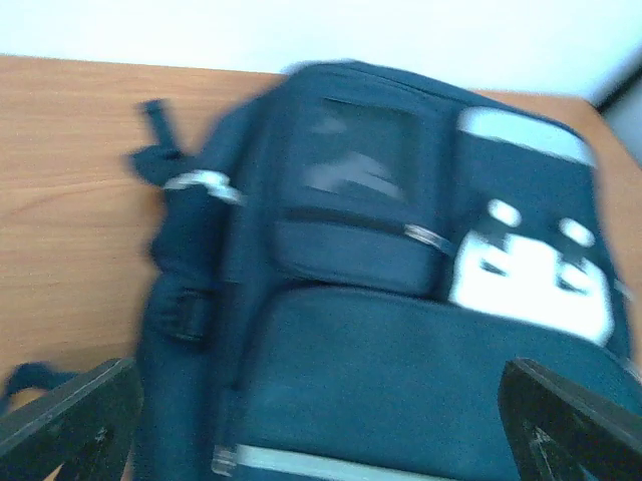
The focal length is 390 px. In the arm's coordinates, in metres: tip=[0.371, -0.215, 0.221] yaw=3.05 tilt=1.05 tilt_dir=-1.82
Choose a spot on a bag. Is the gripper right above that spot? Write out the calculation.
Bag: at (379, 234)
Where the gripper would land: (251, 447)
Gap right in the picture ≈ 0.071 m
Gap up in the picture ≈ 0.130 m
Picture right, in the arm's axes = (cos(yaw), sin(yaw)) = (cos(3.05), sin(3.05)) = (-0.996, 0.091)
Picture up, in the arm's axes = (-sin(yaw), cos(yaw)) = (-0.091, -0.996)
Move = gap right × picture right + gap up × picture up = 0.071 × (-0.996, 0.091) + 0.130 × (-0.091, -0.996) = (-0.083, -0.123) m
New position = tip + move = (0.371, -0.215) + (-0.083, -0.123) = (0.288, -0.338) m
Distance to move = √((-0.083)² + (-0.123)²) = 0.148 m
Lined up (within 0.02 m)? 0.148 ≥ 0.02, so no
